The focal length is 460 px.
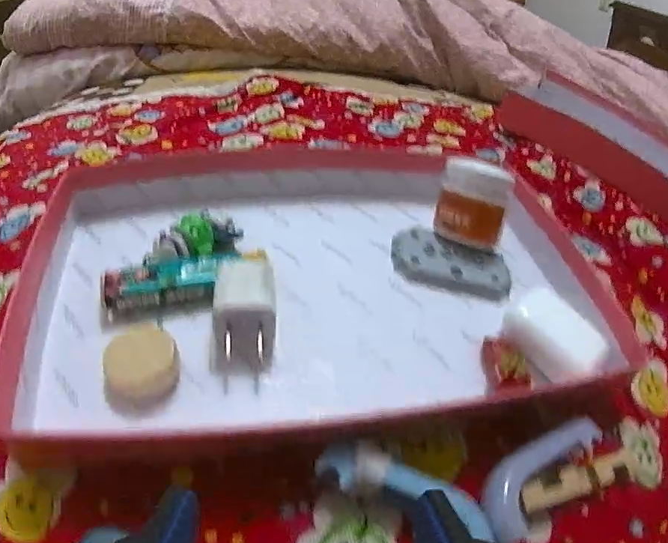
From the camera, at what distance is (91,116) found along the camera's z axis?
1.417 ft

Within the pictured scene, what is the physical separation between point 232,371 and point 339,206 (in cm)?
13.6

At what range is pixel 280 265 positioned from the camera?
23.1 centimetres

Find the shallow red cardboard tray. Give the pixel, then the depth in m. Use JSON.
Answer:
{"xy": [321, 426], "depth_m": 0.136}

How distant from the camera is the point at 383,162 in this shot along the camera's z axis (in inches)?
11.13

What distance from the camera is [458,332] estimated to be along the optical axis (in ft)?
0.700

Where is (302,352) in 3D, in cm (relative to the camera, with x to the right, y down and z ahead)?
(-1.3, 3.4, 19.1)

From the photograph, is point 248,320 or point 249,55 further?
point 249,55

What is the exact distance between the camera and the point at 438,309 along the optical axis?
0.728ft

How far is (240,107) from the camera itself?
0.452m

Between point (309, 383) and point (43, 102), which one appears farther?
point (43, 102)

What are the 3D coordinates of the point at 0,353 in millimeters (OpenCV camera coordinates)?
(-121, 23, 133)

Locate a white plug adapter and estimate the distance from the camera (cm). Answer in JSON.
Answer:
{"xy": [246, 310], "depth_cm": 17.3}

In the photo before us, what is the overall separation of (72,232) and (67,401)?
11.6 cm

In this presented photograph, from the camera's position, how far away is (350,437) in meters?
0.147

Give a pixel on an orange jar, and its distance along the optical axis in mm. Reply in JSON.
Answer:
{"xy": [471, 209], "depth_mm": 240}

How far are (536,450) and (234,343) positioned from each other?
0.420 feet

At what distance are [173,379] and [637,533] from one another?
0.215m

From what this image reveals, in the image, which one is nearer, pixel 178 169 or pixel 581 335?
pixel 581 335

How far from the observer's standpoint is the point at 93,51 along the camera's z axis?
2.052 ft

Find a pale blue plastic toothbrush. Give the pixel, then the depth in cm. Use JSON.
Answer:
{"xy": [400, 478], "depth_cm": 14.0}
